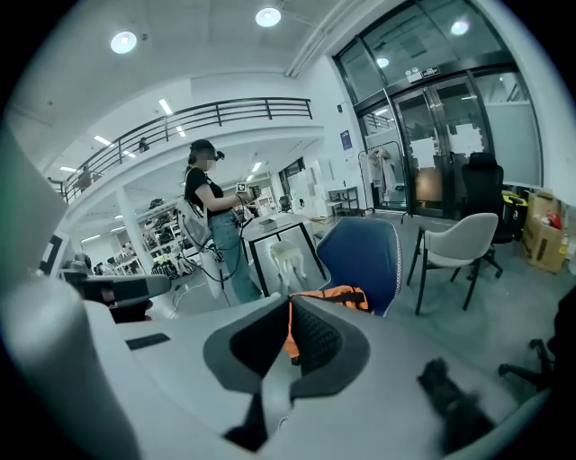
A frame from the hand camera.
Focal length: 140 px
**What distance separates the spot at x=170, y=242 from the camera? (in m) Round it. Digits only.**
2.5

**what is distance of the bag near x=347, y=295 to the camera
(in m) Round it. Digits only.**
0.5

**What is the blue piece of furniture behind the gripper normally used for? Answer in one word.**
Sitting

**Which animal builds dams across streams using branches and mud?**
Beavers build dams across streams using branches and mud.

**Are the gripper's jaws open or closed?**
The gripper's jaws are open.

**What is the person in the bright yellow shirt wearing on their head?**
The person's shirt is black, not bright yellow, and they are wearing a dark cap.

